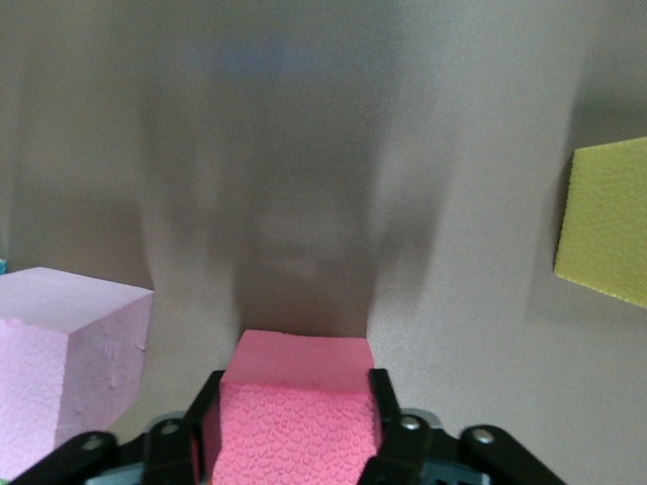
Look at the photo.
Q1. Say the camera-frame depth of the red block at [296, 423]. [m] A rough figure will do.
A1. 0.14 metres

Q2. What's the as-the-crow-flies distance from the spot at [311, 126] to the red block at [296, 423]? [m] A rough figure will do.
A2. 0.13 metres

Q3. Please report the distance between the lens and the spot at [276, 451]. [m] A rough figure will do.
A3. 0.14 metres

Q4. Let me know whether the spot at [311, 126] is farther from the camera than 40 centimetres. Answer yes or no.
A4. no

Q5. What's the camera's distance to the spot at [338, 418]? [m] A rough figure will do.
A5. 0.14 metres

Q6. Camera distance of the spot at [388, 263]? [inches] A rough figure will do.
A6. 8 inches

